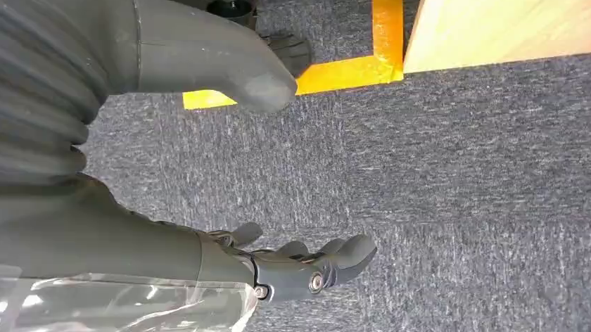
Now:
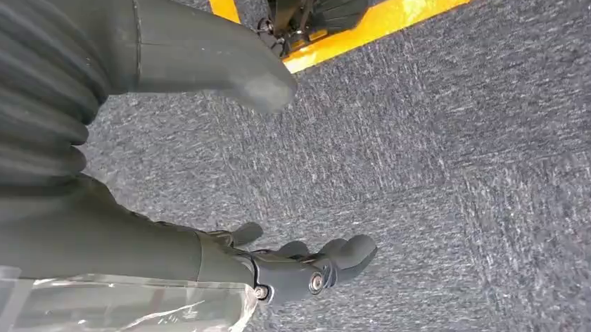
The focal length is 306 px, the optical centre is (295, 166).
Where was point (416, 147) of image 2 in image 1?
[329, 193]
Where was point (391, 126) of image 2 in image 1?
[312, 170]
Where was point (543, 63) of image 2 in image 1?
[435, 147]
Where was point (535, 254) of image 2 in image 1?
[406, 300]
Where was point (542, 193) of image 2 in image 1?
[418, 250]
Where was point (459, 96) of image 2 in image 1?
[370, 158]
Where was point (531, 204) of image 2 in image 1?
[409, 258]
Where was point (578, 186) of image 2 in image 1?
[445, 250]
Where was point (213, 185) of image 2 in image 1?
[145, 188]
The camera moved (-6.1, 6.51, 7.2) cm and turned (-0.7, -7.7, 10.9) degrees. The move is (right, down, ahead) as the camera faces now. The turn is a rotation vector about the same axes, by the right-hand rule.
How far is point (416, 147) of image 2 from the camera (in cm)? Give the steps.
In image 1: (329, 193)
Lens distortion: small
Corrected for the turn = (329, 193) rotated by (0.7, 7.7, -10.9) degrees = (376, 179)
Disparity in x = 376 - 416 = -40 px
Pixels from centre = 376 - 295 = 81 px
Depth = (focal length × move right - pixels from centre × move ahead) / disparity = (306 × (-6.1) - 81 × 7.2) / (-40) = (-1866.6 - 583.2) / (-40) = -2449.8 / (-40) = 61.2 cm
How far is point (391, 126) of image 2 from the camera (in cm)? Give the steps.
In image 1: (312, 170)
Lens distortion: small
Corrected for the turn = (312, 170) rotated by (0.7, 7.7, -10.9) degrees = (354, 159)
Disparity in x = 354 - 391 = -37 px
Pixels from centre = 354 - 295 = 59 px
Depth = (focal length × move right - pixels from centre × move ahead) / disparity = (306 × (-6.1) - 59 × 7.2) / (-37) = (-1866.6 - 424.8) / (-37) = -2291.4 / (-37) = 61.9 cm
